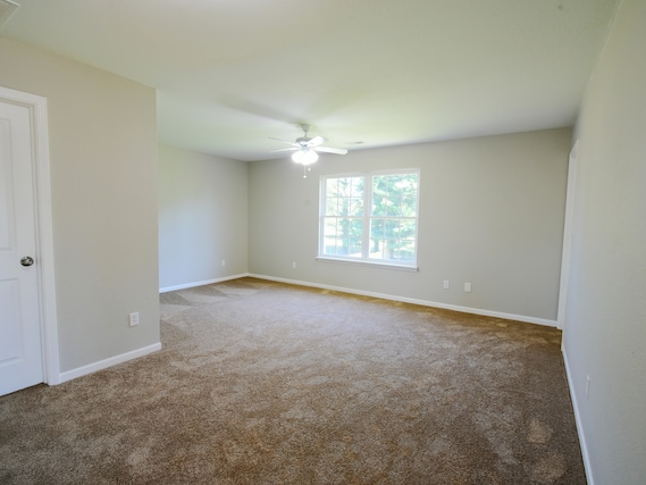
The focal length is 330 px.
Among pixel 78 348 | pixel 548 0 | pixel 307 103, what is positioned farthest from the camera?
pixel 307 103

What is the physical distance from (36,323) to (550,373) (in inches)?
166

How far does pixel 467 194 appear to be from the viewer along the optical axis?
454 centimetres

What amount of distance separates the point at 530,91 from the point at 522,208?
1.76 metres

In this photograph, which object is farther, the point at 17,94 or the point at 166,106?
the point at 166,106

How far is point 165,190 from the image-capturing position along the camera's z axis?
18.0 ft

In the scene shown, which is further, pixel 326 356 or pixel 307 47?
pixel 326 356

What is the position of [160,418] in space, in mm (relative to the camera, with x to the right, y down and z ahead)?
(-1077, 1168, 2172)

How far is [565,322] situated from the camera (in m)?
3.24

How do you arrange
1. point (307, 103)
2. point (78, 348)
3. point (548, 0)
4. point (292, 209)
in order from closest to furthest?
point (548, 0)
point (78, 348)
point (307, 103)
point (292, 209)

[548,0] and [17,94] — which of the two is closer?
[548,0]

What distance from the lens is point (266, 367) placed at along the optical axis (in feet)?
9.58

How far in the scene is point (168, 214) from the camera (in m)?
5.59

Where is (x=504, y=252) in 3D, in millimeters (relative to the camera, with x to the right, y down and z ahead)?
(2418, 135, 4315)

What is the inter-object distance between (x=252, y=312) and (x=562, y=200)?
13.7 ft

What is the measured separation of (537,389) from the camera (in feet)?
8.47

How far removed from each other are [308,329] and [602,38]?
3.53 meters

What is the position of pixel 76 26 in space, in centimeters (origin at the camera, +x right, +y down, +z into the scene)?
(-155, -136, 206)

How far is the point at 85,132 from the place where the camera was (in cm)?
262

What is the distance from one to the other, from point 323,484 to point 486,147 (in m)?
4.30

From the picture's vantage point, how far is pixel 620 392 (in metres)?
1.30

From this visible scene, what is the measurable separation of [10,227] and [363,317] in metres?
3.61

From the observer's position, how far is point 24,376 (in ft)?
8.10
